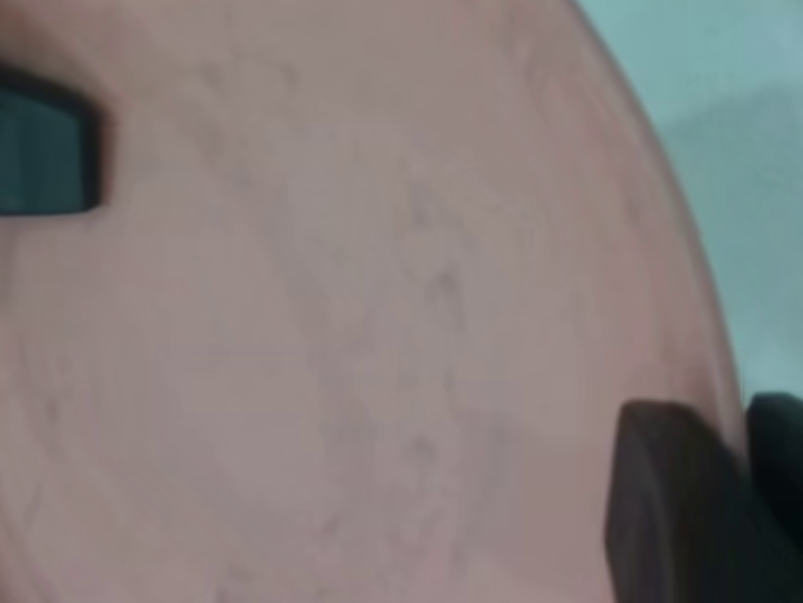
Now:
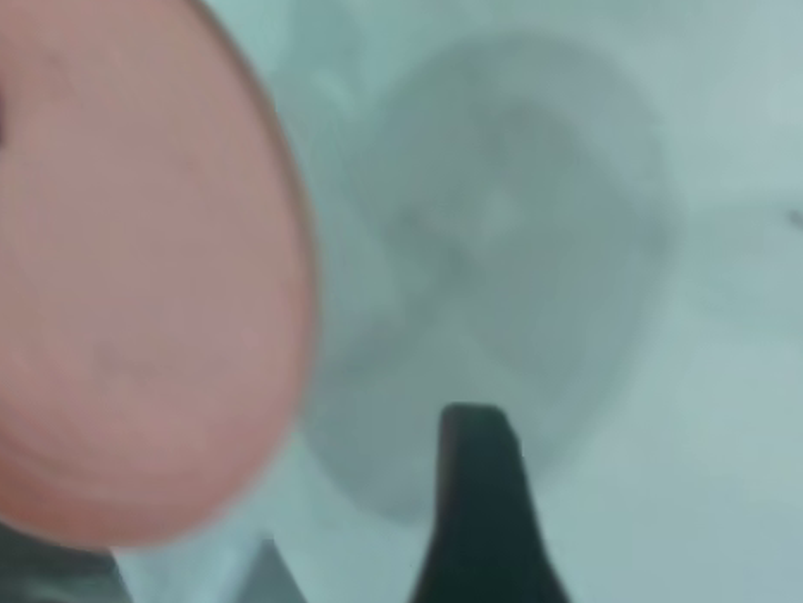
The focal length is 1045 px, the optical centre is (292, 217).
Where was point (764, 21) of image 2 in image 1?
out of view
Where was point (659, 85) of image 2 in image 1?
out of view
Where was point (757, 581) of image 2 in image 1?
out of view
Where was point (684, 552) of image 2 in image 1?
out of view
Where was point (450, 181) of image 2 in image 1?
[764, 291]
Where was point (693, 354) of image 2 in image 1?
out of view
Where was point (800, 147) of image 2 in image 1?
out of view
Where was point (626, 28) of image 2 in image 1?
out of view
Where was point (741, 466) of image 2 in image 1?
out of view
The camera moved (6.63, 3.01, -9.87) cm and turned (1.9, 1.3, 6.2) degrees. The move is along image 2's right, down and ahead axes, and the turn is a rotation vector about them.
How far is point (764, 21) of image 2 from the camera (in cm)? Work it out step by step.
In image 1: out of view, so can't triangulate
Depth: about 30.1 cm
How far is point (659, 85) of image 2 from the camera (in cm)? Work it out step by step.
In image 1: out of view, so can't triangulate
Depth: about 32.6 cm
